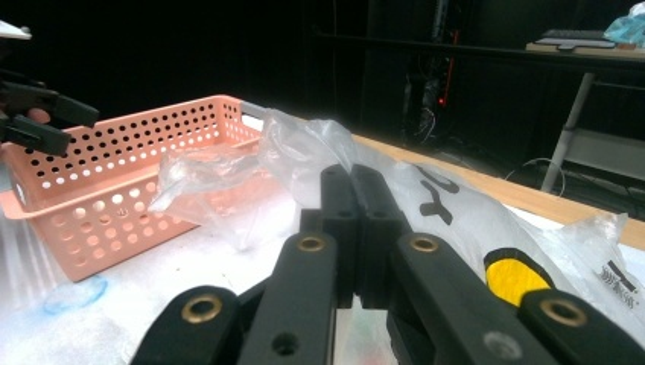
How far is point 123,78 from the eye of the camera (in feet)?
3.352

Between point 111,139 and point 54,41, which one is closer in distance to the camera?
point 111,139

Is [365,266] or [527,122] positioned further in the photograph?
[527,122]

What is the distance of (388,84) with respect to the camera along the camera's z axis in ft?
5.483

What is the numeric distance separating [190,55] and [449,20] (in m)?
1.395

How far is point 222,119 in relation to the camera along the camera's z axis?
550 mm

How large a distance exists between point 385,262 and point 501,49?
1.054 meters

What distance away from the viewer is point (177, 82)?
1171mm

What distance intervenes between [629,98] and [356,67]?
1.075m

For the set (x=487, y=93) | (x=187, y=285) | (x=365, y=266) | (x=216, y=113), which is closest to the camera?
(x=365, y=266)

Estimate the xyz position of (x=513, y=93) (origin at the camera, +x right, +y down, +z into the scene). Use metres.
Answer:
(0.924, -0.429, 1.587)

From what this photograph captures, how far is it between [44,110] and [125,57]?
2.575 feet

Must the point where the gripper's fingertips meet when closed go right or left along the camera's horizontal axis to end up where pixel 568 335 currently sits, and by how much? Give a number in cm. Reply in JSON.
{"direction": "right", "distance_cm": 2.9}

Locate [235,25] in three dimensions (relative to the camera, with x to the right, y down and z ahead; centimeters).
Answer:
(-34.0, -61.5, 128.8)

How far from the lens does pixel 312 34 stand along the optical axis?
4.476 feet

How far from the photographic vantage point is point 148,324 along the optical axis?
260mm

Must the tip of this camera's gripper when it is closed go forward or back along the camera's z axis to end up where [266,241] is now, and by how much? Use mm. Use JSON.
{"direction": "forward", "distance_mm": 231}

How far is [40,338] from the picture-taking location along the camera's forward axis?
0.254 meters

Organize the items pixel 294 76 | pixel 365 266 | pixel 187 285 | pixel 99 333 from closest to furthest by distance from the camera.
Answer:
pixel 365 266
pixel 99 333
pixel 187 285
pixel 294 76

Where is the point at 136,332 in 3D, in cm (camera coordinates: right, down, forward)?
(-14.4, 11.7, 25.5)

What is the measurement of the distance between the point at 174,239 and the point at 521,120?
1700 mm

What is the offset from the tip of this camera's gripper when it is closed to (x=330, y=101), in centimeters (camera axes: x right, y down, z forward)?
(3.4, -39.3, 146.6)

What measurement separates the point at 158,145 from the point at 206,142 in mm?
75

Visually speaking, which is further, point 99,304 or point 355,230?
point 99,304

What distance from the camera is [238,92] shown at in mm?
1402

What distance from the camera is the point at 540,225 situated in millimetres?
362

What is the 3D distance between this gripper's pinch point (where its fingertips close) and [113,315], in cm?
26.0
